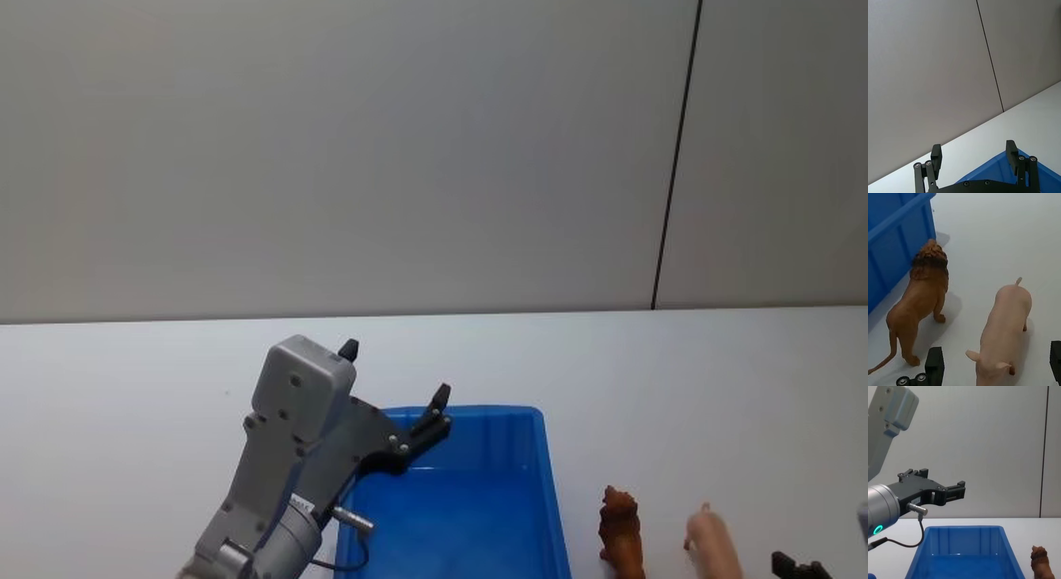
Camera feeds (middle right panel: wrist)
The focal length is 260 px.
**So which is further, the pale pink pig at (1007, 322) or the point at (921, 193)?**
The point at (921, 193) sits farther back.

**Which one is deeper in the image, the reddish-brown lion at (921, 301) or the point at (968, 330)?**
The point at (968, 330) is the farther one.

**What distance is the point at (991, 306) from the camera at?**
It's about 25.9 centimetres away.

**What depth does the camera see the point at (1001, 239) at?**
I'd say 34.1 centimetres.

**From where the camera stands, is the point at (872, 195) or the point at (998, 356) closer?**
The closer one is the point at (998, 356).

**What distance is the point at (994, 364) from the camera at?**
Roughly 16.5 centimetres.

**Tell me how far it is between the reddish-brown lion at (921, 301) and the pale pink pig at (1007, 322).**
The distance is about 6.9 centimetres.

